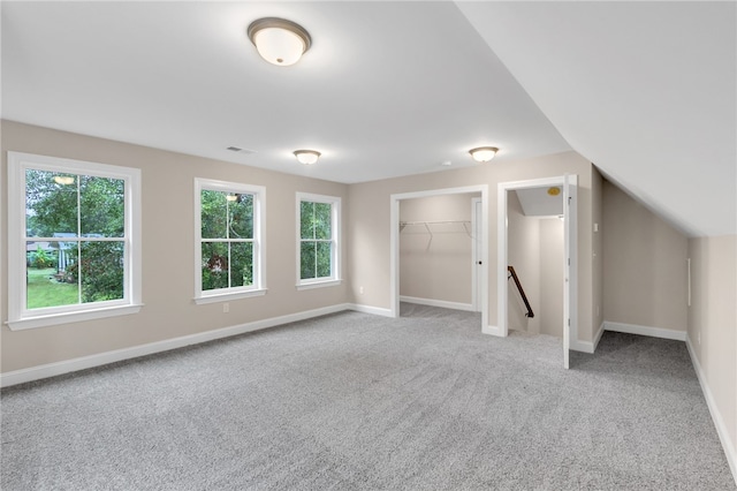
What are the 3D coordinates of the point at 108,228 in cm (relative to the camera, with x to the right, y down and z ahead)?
(-289, -19, 386)

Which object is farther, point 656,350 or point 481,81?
point 656,350

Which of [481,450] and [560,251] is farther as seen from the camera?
[560,251]

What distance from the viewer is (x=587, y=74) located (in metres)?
1.29

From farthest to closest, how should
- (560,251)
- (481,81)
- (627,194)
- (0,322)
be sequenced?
(560,251)
(627,194)
(0,322)
(481,81)

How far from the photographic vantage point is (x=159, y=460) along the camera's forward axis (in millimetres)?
2111

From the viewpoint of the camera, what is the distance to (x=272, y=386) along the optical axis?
3.16 metres

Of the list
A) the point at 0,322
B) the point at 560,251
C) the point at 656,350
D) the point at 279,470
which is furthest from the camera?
the point at 560,251

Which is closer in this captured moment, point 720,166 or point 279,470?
point 720,166

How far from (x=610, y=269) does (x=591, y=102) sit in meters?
4.44

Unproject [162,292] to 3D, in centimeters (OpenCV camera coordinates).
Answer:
(-248, 56, 419)

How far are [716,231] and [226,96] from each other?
146 inches

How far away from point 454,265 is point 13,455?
6.25m

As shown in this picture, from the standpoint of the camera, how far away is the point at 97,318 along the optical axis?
369 centimetres

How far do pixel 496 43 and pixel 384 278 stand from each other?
4789 mm

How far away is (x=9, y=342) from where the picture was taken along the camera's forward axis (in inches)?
126

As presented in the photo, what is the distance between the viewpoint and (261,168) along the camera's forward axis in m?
5.25

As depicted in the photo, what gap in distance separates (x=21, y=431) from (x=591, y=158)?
17.0 feet

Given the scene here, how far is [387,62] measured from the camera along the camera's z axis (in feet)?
7.16

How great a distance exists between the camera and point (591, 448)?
7.23 ft

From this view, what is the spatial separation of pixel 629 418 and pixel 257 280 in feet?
15.0

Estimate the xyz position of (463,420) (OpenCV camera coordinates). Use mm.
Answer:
(700, 1285, 2557)

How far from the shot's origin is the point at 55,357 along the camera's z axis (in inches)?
135
